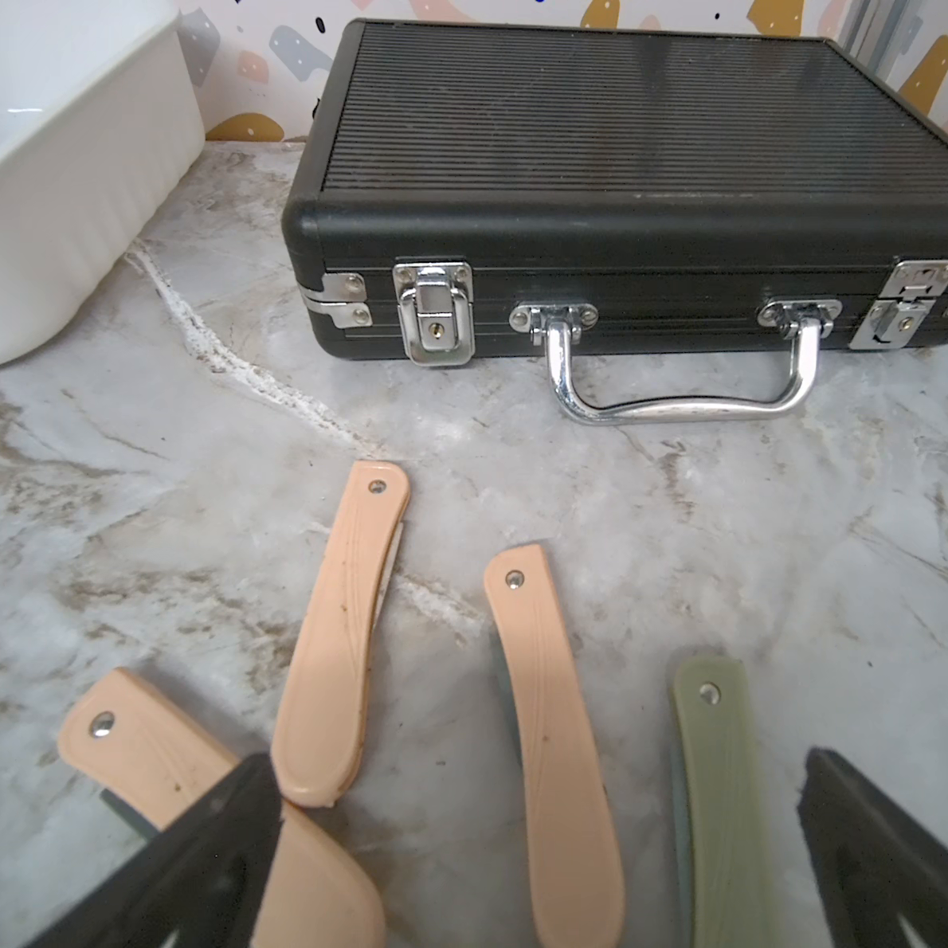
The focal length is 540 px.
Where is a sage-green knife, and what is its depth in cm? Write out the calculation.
Location: (712, 810)
Edge pixels: (675, 812), (762, 801)
Size in pixels = sqrt((762 - 675)**2 + (812 - 801)**2) = 88 px
True size ~ 2.2 cm
Depth = focal length * true size / size in pixels = 540 * 2.2 / 88 = 13.5 cm
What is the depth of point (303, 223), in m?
0.18
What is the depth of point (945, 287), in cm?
22.0
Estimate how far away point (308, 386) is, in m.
0.22
